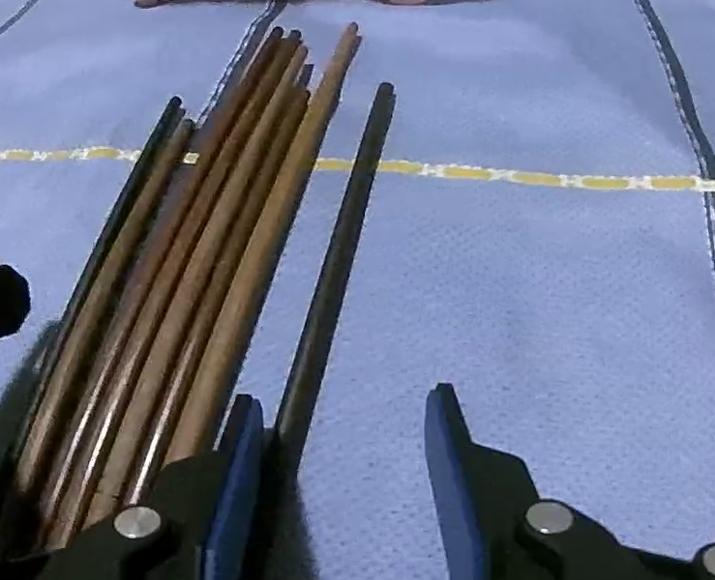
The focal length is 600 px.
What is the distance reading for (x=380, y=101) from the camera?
0.188m

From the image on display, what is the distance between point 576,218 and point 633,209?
1.8cm

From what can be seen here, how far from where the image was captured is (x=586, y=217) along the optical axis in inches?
6.03

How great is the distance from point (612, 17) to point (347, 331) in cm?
17.5

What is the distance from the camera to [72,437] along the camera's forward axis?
0.132 metres

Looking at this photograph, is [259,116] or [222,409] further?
[259,116]

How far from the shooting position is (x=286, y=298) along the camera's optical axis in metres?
0.150

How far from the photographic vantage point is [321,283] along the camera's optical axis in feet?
0.497

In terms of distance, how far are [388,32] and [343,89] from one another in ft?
0.127

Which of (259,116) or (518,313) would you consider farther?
(259,116)

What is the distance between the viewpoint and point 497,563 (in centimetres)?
7.3

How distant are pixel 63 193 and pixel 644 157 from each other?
0.187 metres

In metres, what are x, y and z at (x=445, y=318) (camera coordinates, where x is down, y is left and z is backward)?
(0.007, -0.021, -0.142)

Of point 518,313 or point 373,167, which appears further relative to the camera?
point 373,167

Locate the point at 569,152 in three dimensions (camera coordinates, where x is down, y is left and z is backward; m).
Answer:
(-0.041, -0.064, -0.167)

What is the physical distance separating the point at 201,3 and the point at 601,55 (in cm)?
17.6

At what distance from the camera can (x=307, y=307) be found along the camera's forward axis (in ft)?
0.485

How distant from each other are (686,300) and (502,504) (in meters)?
0.085

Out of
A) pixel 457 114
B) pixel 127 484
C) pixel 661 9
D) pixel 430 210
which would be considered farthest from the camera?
pixel 661 9

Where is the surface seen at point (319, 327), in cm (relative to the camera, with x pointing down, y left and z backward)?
(0.9, 0.9, -14.5)

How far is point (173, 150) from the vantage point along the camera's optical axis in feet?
0.604

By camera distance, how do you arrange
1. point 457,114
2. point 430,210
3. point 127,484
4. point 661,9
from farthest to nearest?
1. point 661,9
2. point 457,114
3. point 430,210
4. point 127,484

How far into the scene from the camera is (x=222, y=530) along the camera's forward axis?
82mm
